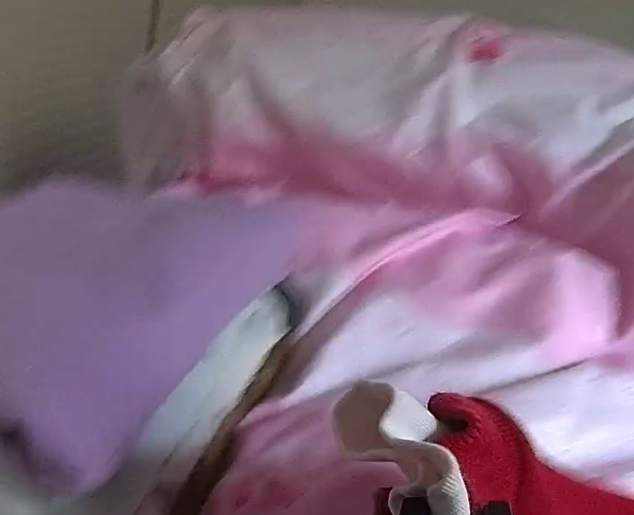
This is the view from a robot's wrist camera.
Measure point <416, 140> to point <349, 149>, straight line. Measure in centimetres. A rough figure will do. Return JSON.
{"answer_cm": 6}
Measure point <244, 234> to point <66, 403>, straight line. Measure in centimetres. A rough figure will do. Return JSON.
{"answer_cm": 13}
Measure point <224, 429> to point <146, 431>, straight line. Measure in centimetres. A rough figure will do. Return JSON.
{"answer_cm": 6}
I'd like the distance from the camera to point <244, 234>. Measure in centimetres. A rough figure will do. Return JSON.
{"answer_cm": 27}
Estimate how far from the lens point <598, 459> is. Measure in centimetres. A rough figure will do. Return JSON.
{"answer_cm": 26}
Is it the case that point <146, 431> is closer to the camera than point <66, 403>? Return JSON.
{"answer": false}
Compute the depth of point <416, 140> in camera coordinates. Measure in centimetres. A rough figure will do. Return JSON.
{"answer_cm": 49}
Find the depth of point <224, 429>. Measure in centimetres. A rough figure will do. Return JSON.
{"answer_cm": 27}
